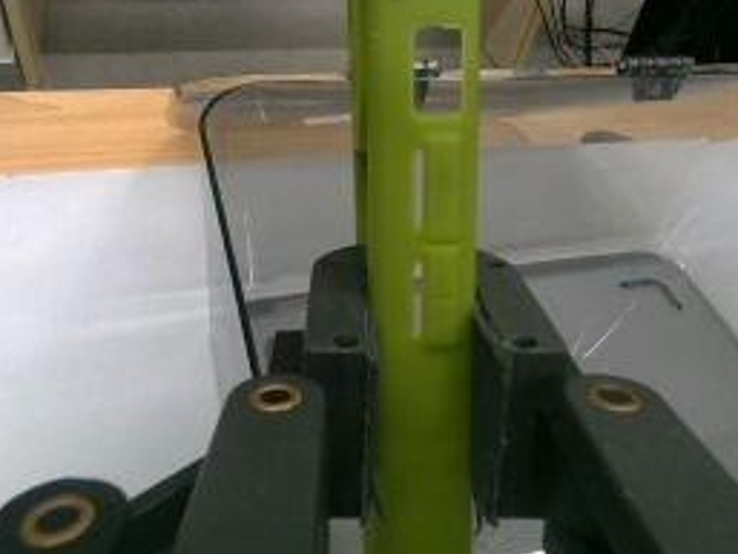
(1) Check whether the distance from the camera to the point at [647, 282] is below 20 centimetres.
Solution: no
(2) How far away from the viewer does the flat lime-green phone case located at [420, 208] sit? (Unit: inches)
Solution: Looks like 3.5 inches.
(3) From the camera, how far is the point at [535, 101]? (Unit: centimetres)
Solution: Its depth is about 21.6 centimetres.
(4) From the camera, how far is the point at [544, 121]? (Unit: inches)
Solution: 8.9 inches.
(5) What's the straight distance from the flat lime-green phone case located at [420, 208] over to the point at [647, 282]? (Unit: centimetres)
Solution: I'd say 23.9 centimetres.
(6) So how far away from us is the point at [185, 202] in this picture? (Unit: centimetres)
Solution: Around 27.7 centimetres.
